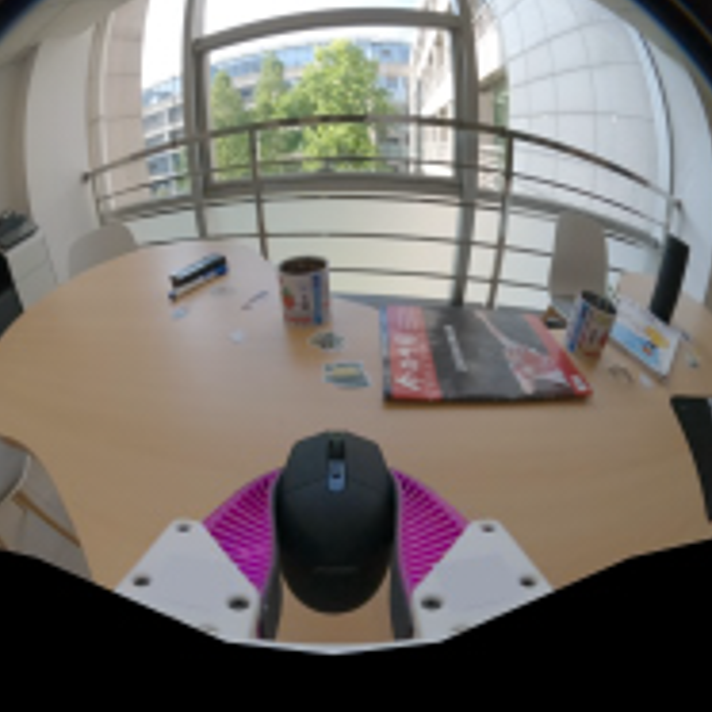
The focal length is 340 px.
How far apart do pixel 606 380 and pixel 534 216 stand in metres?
1.50

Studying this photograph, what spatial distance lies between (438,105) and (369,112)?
1.172ft

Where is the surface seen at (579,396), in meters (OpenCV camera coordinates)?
(0.286, 0.052, 0.354)

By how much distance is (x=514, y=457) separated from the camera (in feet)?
0.96

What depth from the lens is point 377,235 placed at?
164.9 cm

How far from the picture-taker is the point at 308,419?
0.34m

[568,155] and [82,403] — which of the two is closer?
[82,403]

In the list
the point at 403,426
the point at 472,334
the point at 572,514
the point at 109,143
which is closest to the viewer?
the point at 572,514

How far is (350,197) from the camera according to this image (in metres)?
1.59

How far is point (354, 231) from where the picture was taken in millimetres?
1696

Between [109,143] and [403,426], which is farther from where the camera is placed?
[109,143]

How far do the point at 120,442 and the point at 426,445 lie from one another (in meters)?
0.33

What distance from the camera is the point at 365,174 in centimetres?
154.4

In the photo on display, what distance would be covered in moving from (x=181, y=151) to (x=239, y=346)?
6.025 feet

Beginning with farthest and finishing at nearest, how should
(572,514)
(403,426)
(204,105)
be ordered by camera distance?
(204,105) → (403,426) → (572,514)

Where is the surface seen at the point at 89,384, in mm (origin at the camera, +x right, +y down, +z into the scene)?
(-381, 44, 368)

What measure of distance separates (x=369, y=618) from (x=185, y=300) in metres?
0.59

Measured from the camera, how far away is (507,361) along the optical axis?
407mm

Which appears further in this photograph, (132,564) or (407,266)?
(407,266)

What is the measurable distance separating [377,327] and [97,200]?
2436 millimetres

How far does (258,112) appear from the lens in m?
1.36

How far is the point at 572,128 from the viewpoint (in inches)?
47.58

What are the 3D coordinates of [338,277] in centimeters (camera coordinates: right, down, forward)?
(-9.4, -44.3, 185.9)
